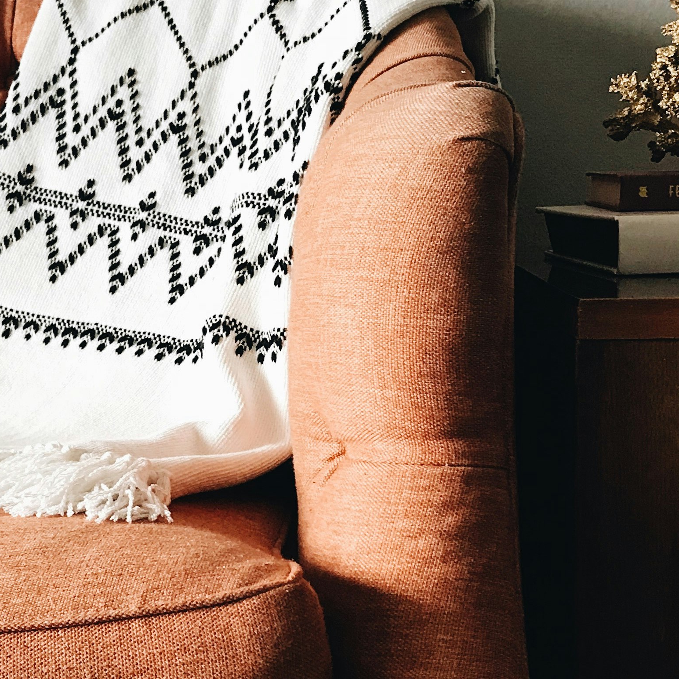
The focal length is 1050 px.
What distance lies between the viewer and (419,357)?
59 centimetres

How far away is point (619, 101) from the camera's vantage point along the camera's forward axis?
128 centimetres

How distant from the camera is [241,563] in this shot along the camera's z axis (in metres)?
0.59

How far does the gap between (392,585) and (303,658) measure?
67mm

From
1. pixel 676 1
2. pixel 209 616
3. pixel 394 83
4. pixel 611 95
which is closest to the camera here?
pixel 209 616

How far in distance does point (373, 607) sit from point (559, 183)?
0.83 metres

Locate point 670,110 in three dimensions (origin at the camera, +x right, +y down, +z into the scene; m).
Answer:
(0.31, -0.22, 1.01)

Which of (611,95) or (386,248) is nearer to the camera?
(386,248)

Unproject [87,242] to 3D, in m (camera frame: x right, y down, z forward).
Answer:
(-0.24, -0.09, 1.00)

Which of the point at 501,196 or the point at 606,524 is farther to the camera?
the point at 606,524

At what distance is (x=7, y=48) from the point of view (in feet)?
3.62

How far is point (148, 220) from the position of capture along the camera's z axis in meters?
0.99

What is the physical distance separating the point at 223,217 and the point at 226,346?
0.14m

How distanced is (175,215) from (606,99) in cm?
60

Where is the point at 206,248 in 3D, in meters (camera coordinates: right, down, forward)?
(-0.12, -0.08, 0.95)

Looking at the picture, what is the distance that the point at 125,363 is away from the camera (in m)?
0.94

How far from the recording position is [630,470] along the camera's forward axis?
82cm

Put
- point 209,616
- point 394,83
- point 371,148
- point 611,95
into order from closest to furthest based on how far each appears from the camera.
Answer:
1. point 209,616
2. point 371,148
3. point 394,83
4. point 611,95

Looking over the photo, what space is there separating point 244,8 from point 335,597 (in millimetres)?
639

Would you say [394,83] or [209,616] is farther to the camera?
[394,83]

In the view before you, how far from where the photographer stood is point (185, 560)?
0.59 meters

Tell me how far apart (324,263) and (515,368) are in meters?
0.40

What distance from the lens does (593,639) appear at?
84 cm
